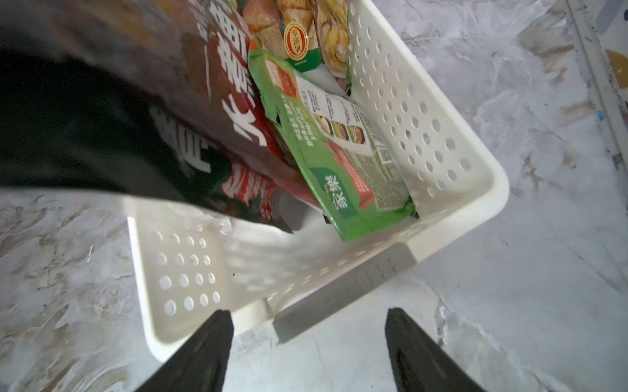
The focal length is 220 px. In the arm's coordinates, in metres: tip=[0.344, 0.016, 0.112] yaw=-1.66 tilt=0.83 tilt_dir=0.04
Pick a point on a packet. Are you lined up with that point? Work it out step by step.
Packet: pixel (343, 158)
Going straight down, the gripper lands at: (315, 314)
Offset right in the picture: about 0.019 m
Offset up in the picture: about 0.085 m
Picture right, in the arm's axes = (cos(yaw), sin(yaw)) = (cos(-1.66), sin(-1.66)) = (-0.089, -0.996)
Picture up, in the arm's axes = (-sin(yaw), cos(yaw)) = (0.996, -0.089)
Move = offset right * picture right + offset up * picture up = 0.019 * (-0.089, -0.996) + 0.085 * (0.996, -0.089) = (0.083, -0.026) m
Goal = tip + move = (0.344, 0.016) + (0.083, -0.026) = (0.427, -0.010) m
Length of the move = sqrt(0.083^2 + (-0.026)^2) = 0.087 m
Lined up (within 0.02 m)? 0.087 >= 0.02, so no
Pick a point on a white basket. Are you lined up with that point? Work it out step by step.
White basket: pixel (269, 266)
Going straight down, the gripper lands at: (315, 314)
Offset right in the picture: about -0.052 m
Offset up in the picture: about 0.029 m
Picture right, in the arm's axes = (cos(yaw), sin(yaw)) = (cos(-1.66), sin(-1.66)) = (-0.089, -0.996)
Picture up, in the arm's axes = (-sin(yaw), cos(yaw)) = (0.996, -0.089)
Move = offset right * picture right + offset up * picture up = -0.052 * (-0.089, -0.996) + 0.029 * (0.996, -0.089) = (0.034, 0.049) m
Goal = tip + move = (0.344, 0.016) + (0.034, 0.049) = (0.378, 0.065) m
Length of the move = sqrt(0.034^2 + 0.049^2) = 0.060 m
Lined up (within 0.02 m)? 0.060 >= 0.02, so no
